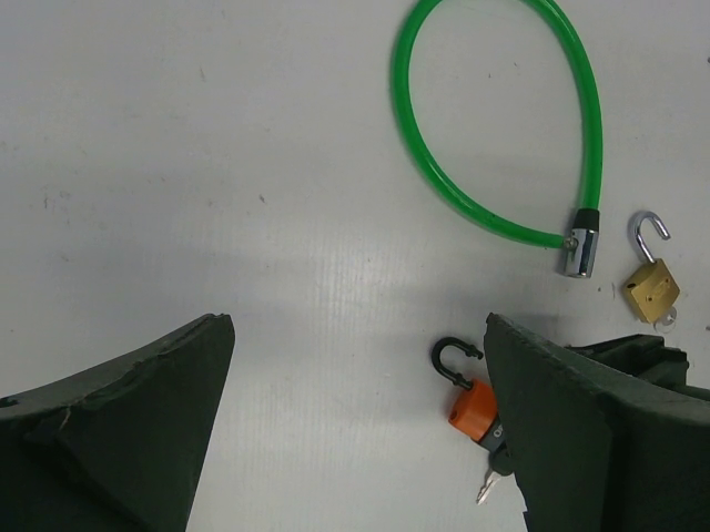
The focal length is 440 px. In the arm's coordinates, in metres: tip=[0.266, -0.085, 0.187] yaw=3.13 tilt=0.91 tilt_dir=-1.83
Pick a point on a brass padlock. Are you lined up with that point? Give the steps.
Brass padlock: pixel (651, 290)
Spot straight below the gripper: (285, 294)
Gap right in the image ≈ 0.321 m
Gap up in the image ≈ 0.001 m
Image right, in the arm's axes = (cos(yaw), sin(yaw)) = (cos(3.13), sin(3.13)) = (-1.000, 0.012)
Image up, in the arm's axes = (-sin(yaw), cos(yaw)) = (-0.012, -1.000)
Move = gap right × image right + gap up × image up = 0.321 × (-1.000, 0.012) + 0.001 × (-0.012, -1.000) = (-0.321, 0.003) m
New position = tip + move = (0.266, -0.085) + (-0.321, 0.003) = (-0.055, -0.082) m
Length of the move = √((-0.321)² + 0.003²) = 0.321 m
Lined up (within 0.02 m)? 0.321 ≥ 0.02, so no
